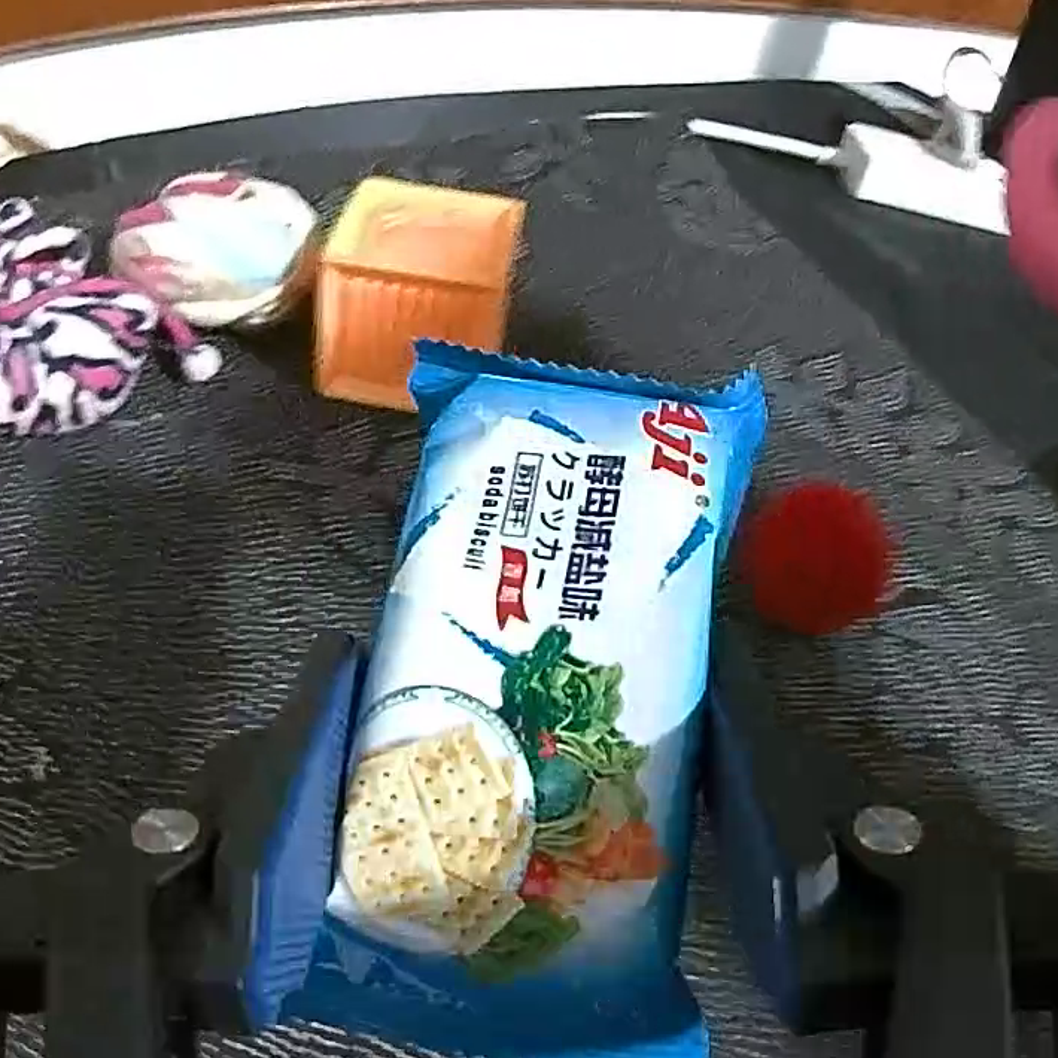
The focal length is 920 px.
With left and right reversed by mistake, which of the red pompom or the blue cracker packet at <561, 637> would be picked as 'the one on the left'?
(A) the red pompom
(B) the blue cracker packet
(A)
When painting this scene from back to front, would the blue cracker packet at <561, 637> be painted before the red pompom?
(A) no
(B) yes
(A)
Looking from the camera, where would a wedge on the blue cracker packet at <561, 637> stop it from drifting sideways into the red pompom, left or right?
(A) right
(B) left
(A)
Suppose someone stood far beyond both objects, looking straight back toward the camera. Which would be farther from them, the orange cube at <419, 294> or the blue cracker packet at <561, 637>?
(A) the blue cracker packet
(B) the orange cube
(A)
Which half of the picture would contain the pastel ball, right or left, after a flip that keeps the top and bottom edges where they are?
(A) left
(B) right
(B)
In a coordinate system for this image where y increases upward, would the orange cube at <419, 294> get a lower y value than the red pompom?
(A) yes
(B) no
(B)
